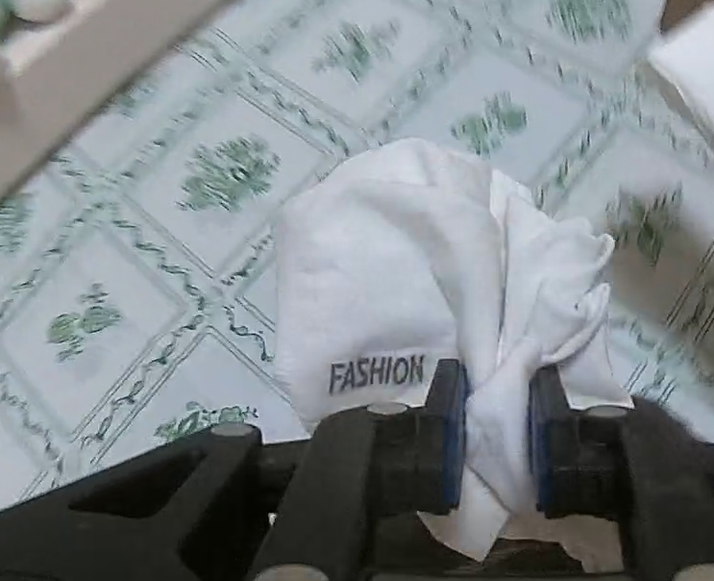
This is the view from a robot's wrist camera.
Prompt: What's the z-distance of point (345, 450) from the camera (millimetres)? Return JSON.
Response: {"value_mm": 97}

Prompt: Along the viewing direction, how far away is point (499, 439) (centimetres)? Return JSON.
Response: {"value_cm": 13.5}

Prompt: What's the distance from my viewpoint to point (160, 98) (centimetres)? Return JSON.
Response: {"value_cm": 36.8}

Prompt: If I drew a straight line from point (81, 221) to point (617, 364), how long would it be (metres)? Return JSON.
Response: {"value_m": 0.262}

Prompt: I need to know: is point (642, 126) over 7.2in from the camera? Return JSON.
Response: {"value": true}

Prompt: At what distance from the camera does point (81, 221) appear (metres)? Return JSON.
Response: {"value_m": 0.343}

